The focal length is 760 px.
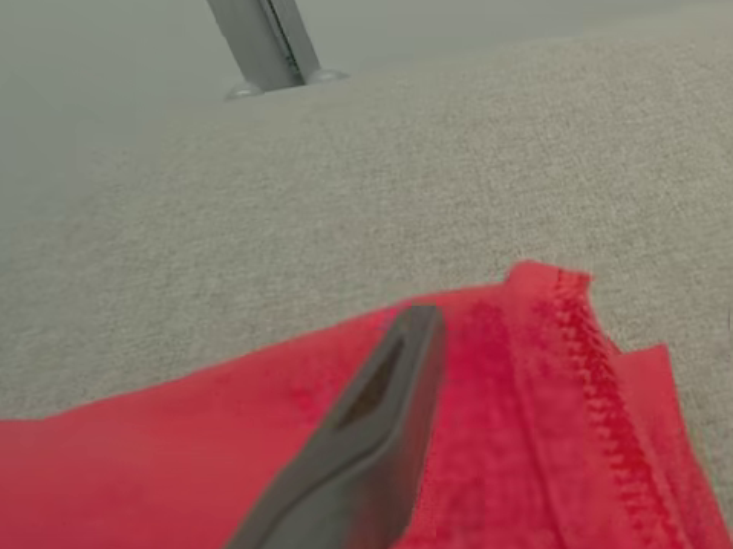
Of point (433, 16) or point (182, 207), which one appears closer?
point (182, 207)

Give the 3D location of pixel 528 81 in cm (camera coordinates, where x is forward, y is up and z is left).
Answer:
(29.0, 7.6, -6.2)

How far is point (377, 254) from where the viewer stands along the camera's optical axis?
21.7cm

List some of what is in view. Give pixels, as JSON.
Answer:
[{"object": "red hem", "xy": [599, 410]}]

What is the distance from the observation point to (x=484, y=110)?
0.277 meters

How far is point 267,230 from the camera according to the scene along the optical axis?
24.6cm

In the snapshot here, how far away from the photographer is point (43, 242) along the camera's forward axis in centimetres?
28.0

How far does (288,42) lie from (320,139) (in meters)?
0.387

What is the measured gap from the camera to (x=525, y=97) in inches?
10.90

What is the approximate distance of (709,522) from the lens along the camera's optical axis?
119mm

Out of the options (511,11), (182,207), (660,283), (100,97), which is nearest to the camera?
(660,283)

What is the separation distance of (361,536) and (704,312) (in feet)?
0.375

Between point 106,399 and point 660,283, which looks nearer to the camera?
point 660,283

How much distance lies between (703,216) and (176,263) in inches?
6.01

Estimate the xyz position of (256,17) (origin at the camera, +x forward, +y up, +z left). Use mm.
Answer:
(647, 207, 85)

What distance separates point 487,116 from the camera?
0.271m

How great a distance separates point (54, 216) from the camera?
295 mm

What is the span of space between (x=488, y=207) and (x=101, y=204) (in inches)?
5.61
